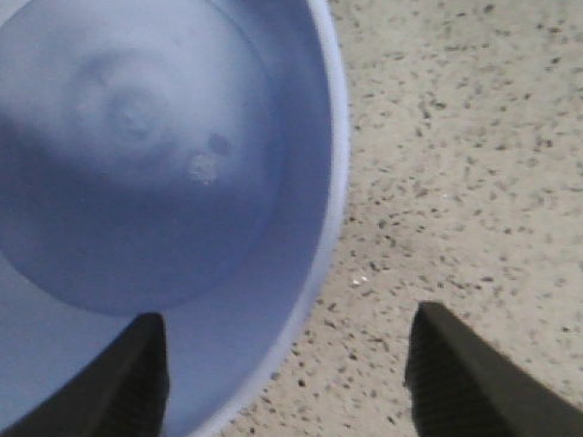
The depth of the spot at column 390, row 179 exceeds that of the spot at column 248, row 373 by 6 cm.
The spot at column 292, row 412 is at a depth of 19 cm.
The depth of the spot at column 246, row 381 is 11 cm.
